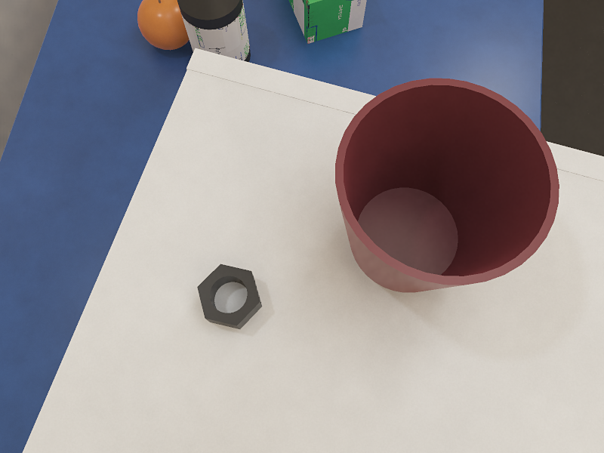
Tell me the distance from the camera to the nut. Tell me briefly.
Looks like 24.6 cm.
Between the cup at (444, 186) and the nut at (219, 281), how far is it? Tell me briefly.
Around 11.6 cm.
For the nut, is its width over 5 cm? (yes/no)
no
